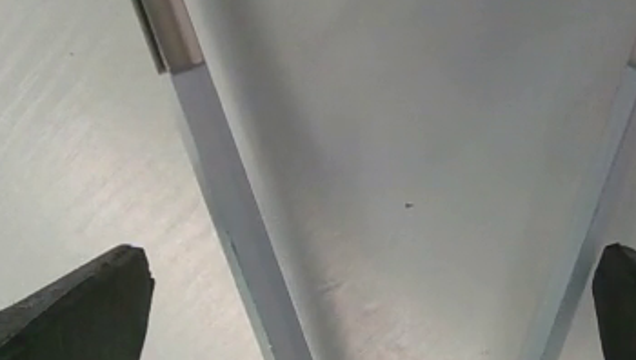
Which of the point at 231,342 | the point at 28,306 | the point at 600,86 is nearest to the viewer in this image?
the point at 28,306

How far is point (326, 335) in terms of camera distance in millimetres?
188

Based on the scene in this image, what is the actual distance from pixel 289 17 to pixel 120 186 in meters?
0.057

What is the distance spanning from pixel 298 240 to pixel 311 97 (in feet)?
0.111

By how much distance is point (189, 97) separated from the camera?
0.183m

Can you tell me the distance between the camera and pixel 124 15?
183 mm

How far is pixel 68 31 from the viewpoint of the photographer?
0.610ft

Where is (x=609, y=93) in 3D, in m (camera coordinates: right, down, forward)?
(0.063, -0.019, 0.165)

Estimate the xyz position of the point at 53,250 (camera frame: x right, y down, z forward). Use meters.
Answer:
(-0.064, 0.017, 0.197)

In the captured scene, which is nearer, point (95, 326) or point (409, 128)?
point (95, 326)

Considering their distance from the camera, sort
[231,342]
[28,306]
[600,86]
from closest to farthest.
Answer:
[28,306] → [600,86] → [231,342]

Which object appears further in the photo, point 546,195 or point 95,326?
point 546,195

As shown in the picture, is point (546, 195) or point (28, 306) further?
point (546, 195)

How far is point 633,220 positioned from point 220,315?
0.099 metres

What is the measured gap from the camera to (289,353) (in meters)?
0.191

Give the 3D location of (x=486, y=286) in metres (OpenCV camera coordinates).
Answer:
(0.039, 0.025, 0.179)

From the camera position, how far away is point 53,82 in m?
0.189

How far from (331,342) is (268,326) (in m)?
0.016

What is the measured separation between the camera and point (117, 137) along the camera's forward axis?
0.619ft

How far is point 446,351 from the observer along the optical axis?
184 millimetres

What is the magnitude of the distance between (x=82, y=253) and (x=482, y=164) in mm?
99

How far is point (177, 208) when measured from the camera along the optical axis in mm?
189
